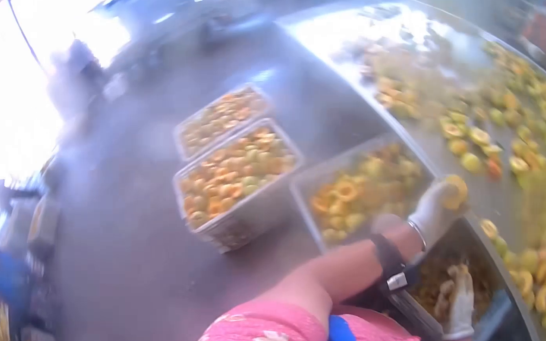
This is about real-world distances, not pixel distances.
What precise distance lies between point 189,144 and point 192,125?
0.457ft

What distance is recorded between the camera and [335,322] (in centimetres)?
26.3

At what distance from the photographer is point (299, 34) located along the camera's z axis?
135.4 cm

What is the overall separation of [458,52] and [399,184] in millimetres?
727

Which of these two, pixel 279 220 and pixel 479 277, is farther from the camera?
pixel 279 220

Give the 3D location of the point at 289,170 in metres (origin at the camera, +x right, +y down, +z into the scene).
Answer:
(0.060, 0.001, 0.904)

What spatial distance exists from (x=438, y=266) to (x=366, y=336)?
1.868 ft

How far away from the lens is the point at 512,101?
0.528 metres

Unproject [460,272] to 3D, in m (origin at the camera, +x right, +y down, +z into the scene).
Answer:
(0.364, 0.205, 0.336)

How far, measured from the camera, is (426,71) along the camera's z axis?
2.405 ft

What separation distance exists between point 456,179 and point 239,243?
34.66 inches

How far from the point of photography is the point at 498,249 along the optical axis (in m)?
0.337

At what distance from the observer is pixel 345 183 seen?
0.757 metres

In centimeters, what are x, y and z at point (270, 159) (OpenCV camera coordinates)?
(-0.9, -4.2, 94.8)

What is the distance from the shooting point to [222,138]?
3.625 ft

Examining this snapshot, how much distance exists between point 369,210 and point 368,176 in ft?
0.412

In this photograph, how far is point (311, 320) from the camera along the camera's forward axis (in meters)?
0.219

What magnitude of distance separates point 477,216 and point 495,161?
0.653ft

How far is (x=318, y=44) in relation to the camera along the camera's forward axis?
1.162m
